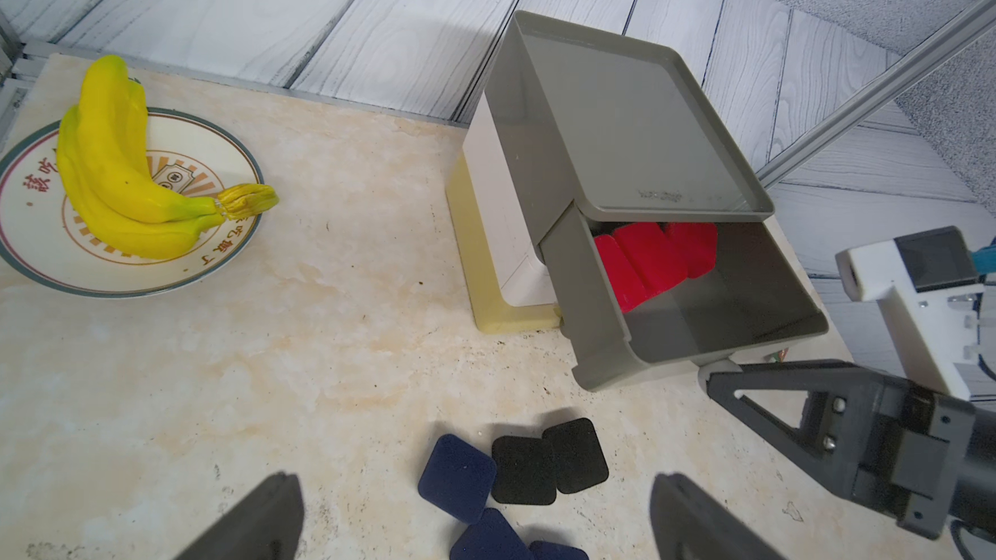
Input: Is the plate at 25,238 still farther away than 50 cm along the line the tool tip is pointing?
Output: no
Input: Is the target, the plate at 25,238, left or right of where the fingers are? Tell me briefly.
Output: Left, I think.
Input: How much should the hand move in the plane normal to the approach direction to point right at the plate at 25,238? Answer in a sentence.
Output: Move 35.3 cm to the left and 3.0 cm down.
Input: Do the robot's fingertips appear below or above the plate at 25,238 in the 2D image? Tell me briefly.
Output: The robot's fingertips appear below the plate at 25,238 in the 2D image.
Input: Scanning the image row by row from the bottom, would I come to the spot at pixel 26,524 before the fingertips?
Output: Yes.
